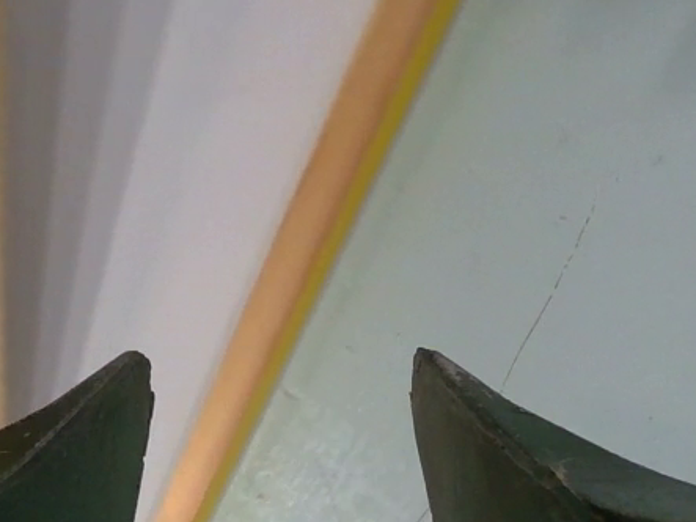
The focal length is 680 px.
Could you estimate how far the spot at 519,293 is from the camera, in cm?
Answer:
About 20.2 cm.
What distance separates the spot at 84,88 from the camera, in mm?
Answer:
Maybe 239 mm.
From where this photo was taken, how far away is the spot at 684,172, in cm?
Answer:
Roughly 17.9 cm from the viewpoint.
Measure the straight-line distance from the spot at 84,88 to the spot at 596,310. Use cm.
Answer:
I'd say 18.6 cm.
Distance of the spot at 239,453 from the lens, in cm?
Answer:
About 25.8 cm from the camera.
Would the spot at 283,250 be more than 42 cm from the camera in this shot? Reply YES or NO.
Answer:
NO.
